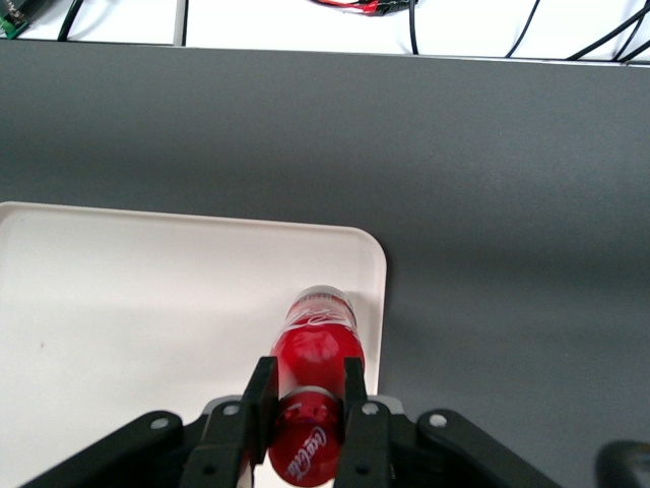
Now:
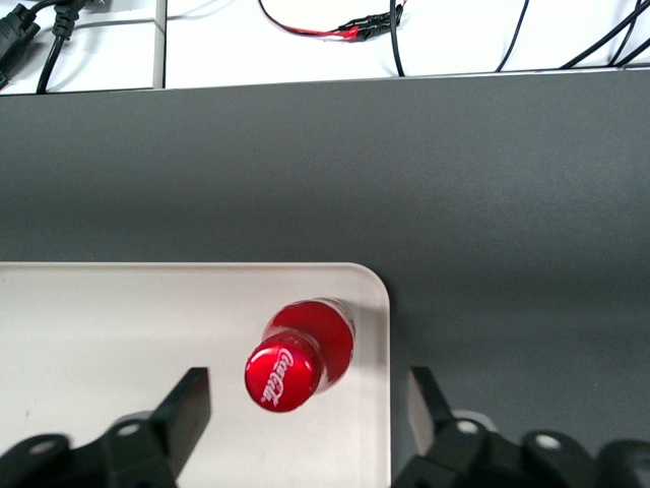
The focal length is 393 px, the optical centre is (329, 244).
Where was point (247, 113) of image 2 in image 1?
[264, 77]
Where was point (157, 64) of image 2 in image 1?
[178, 22]
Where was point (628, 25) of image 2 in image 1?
[635, 22]
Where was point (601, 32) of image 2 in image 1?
[609, 27]
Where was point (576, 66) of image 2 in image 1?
[582, 58]
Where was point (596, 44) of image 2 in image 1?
[603, 38]
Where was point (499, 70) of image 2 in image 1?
[508, 56]
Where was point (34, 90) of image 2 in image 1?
[55, 37]
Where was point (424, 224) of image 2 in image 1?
[424, 197]
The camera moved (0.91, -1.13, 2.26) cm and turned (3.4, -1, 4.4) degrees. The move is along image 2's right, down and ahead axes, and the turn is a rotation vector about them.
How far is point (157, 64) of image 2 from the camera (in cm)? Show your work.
Match in image 1: (178, 22)
Lens distortion: small
With the camera's turn undone = (178, 22) rotated by (-3.4, 1, -4.4) degrees = (175, 64)
Parallax in x = 175 − 157 = 18 px
Pixels from centre = 175 − 329 = -154 px
Depth = (focal length × move right − pixels from centre × move ahead) / parallax = (393 × 0.91 − (-154) × 2.26) / 18 = (357.63 − (-348.04)) / 18 = 705.67 / 18 = 39.2 cm
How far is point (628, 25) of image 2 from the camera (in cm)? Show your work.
Match in image 1: (635, 22)
Lens distortion: small
With the camera's turn undone = (635, 22) rotated by (-3.4, 1, -4.4) degrees = (619, 27)
Parallax in x = 619 − 628 = -9 px, too small to triangulate
Depth by eye ≈ 34.7 cm
